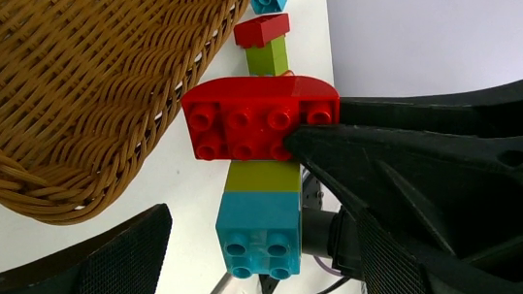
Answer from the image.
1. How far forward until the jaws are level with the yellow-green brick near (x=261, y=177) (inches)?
0.7in forward.
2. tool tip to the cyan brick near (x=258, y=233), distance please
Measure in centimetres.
1.1cm from the fingertips.
